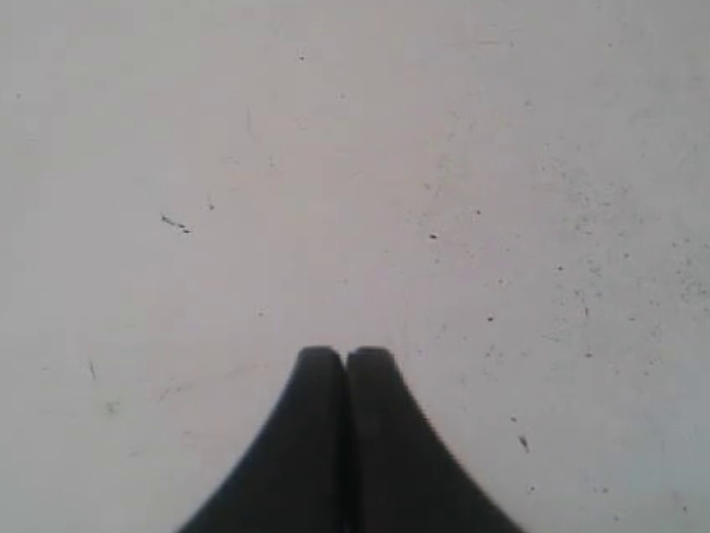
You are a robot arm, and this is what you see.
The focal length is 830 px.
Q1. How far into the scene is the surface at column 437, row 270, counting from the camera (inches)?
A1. Approximately 12.0 in

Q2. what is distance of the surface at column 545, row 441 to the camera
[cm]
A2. Approximately 26.0 cm

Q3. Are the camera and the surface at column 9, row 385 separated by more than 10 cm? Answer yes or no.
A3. Yes

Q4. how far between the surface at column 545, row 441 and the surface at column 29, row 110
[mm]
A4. Approximately 241 mm

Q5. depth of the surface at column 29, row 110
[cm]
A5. Approximately 34.1 cm

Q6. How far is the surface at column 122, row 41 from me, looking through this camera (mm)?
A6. Approximately 384 mm

